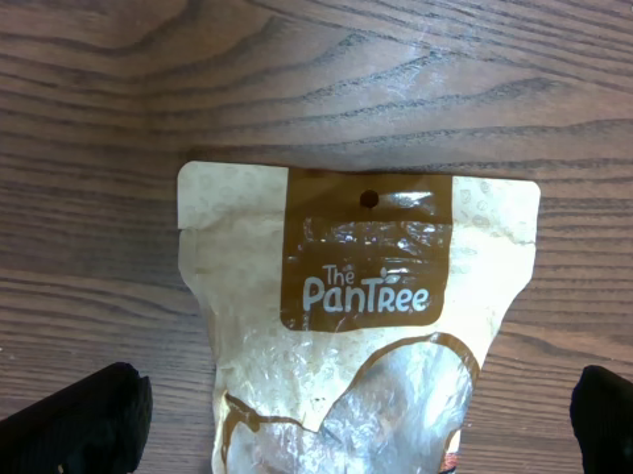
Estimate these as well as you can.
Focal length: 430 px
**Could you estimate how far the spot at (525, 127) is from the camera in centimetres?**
18.3 cm.

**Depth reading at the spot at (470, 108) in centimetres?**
18.0 cm.

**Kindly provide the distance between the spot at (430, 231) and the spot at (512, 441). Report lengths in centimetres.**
16.1 cm.

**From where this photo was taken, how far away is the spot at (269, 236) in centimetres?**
17.2 cm.

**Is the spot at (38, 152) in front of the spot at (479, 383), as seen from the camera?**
Yes.

